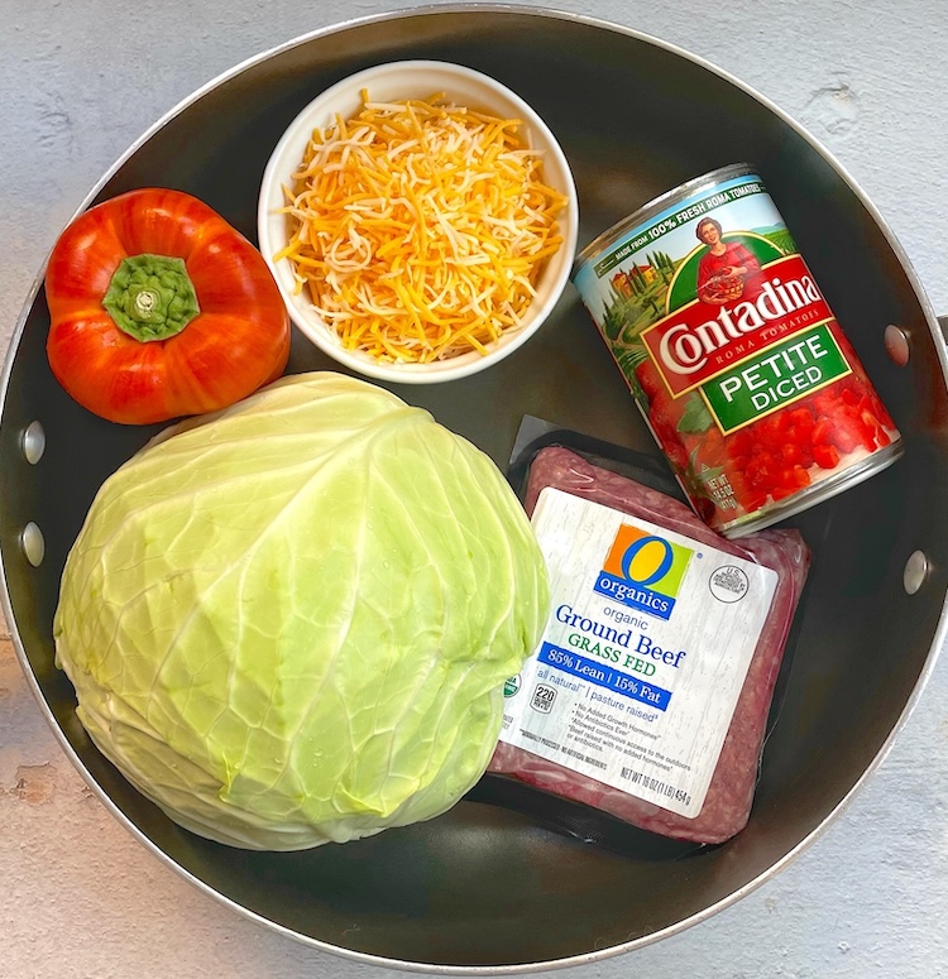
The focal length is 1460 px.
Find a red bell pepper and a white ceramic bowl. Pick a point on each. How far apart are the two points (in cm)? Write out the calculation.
Red bell pepper: pixel (162, 310), depth ≈ 46.9 cm
White ceramic bowl: pixel (416, 89), depth ≈ 51.5 cm
Offset across the image ≈ 11.6 cm
Depth offset = 51.5 - 46.9 = 4.6 cm
Straight-line distance = √(offset across the image² + depth offset²) = √(11.6² + 4.6²) = 12.5 cm
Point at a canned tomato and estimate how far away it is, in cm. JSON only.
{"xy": [735, 354], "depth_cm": 48.9}
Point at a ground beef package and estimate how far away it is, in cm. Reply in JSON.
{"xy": [645, 653], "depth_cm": 52.4}
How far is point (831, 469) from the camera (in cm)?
48.7
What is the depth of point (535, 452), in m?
0.55
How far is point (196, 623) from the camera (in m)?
0.43
